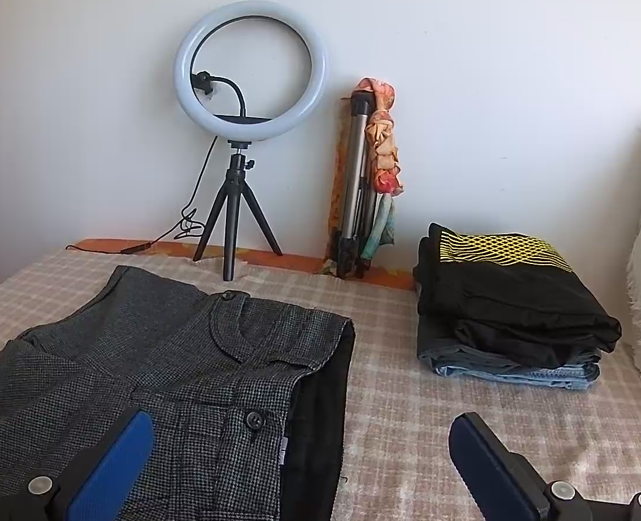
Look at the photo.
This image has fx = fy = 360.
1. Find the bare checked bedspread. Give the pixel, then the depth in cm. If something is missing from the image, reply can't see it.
(x=406, y=495), 23.2 cm
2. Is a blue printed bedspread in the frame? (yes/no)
No
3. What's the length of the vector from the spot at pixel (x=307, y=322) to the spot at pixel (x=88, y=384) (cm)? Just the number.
24.7
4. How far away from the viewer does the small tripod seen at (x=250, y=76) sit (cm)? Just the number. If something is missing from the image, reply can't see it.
55.3
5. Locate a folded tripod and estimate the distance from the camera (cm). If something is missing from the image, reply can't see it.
(x=352, y=181), 53.2 cm
